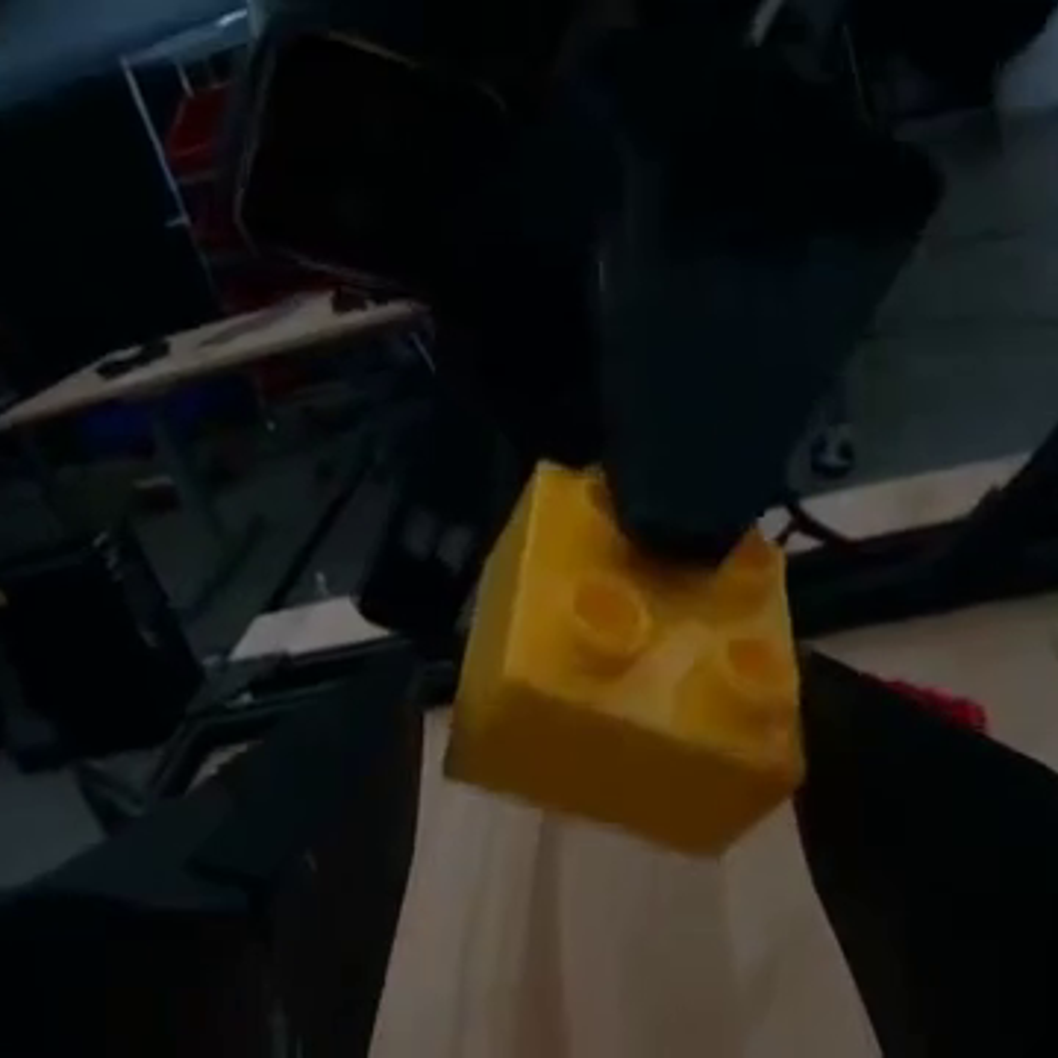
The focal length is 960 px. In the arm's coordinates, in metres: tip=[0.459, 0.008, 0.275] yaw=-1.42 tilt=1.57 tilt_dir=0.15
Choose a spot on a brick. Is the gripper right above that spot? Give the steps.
Brick: at (636, 662)
Where the gripper would land: (623, 702)
Offset right in the image ≈ 0.004 m
Offset up in the image ≈ -0.017 m (as if seen from straight overhead; perspective puts the point's pixel above the landing spot)
Image right, in the arm's axes = (cos(yaw), sin(yaw)) = (cos(-1.42), sin(-1.42)) = (0.150, -0.989)
Image up, in the arm's axes = (-sin(yaw), cos(yaw)) = (0.989, 0.150)
Move = offset right × image right + offset up × image up = 0.004 × (0.150, -0.989) + (-0.017) × (0.989, 0.150) = (-0.016, -0.007) m
Target = tip + move = (0.459, 0.008) + (-0.016, -0.007) = (0.443, 0.001) m
Length of the move = √((-0.016)² + (-0.007)²) = 0.017 m
Lined up (within 0.02 m)? 0.017 < 0.02, so yes
